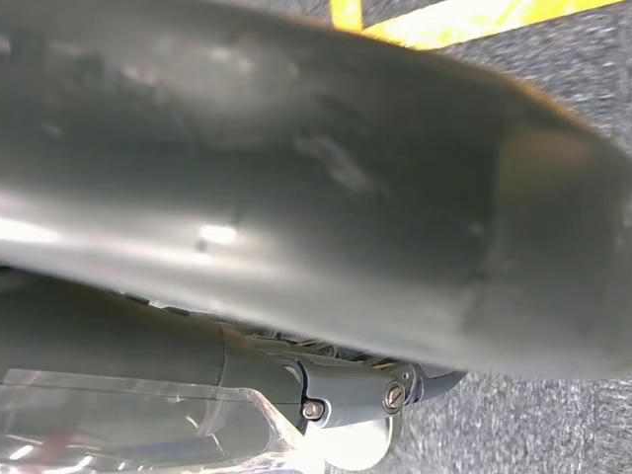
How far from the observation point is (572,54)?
0.550m

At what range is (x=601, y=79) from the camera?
531mm

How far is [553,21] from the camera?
559 mm

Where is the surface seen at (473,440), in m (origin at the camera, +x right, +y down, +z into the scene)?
(0.298, 0.386, 0.774)

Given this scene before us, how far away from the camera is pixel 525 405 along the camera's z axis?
690 mm

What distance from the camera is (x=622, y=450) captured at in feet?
1.950

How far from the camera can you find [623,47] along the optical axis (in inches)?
20.02

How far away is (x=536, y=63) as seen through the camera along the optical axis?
583 mm

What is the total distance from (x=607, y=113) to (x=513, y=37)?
175 millimetres

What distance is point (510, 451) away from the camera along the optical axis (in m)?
0.726

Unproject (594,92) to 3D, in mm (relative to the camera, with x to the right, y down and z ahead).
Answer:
(372, -194, 539)

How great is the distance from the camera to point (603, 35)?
0.522m

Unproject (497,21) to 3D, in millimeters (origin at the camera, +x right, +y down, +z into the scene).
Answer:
(269, -321, 612)
